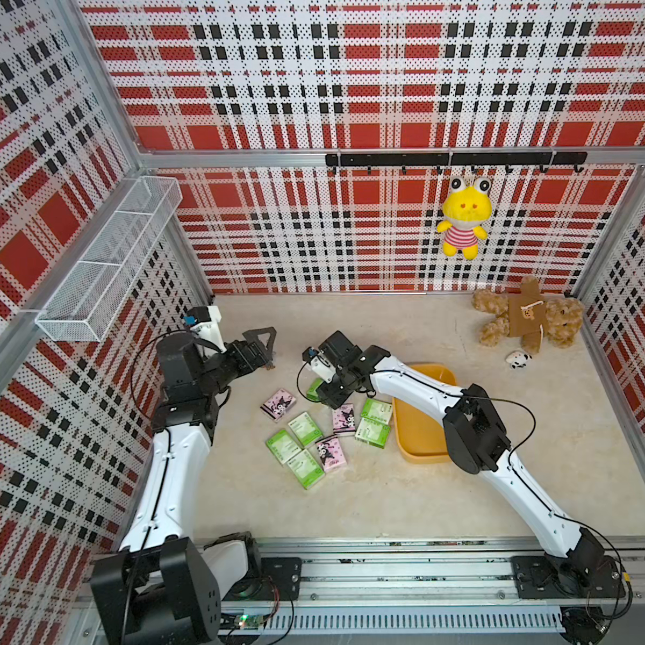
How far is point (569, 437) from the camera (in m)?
0.939
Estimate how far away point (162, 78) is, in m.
0.799
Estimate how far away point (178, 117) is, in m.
0.857
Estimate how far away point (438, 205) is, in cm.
104.3
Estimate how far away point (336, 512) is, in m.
0.835
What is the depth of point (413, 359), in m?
1.084
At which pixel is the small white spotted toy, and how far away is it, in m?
(516, 359), 1.061 m
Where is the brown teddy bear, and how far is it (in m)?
(527, 314), 1.087 m
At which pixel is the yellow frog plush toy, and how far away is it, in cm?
(466, 208), 93.6 cm
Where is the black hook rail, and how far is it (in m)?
(542, 159), 0.899 m
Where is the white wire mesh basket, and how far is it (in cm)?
(84, 308), 69.6 cm
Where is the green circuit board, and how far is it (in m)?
(245, 621), 0.702 m
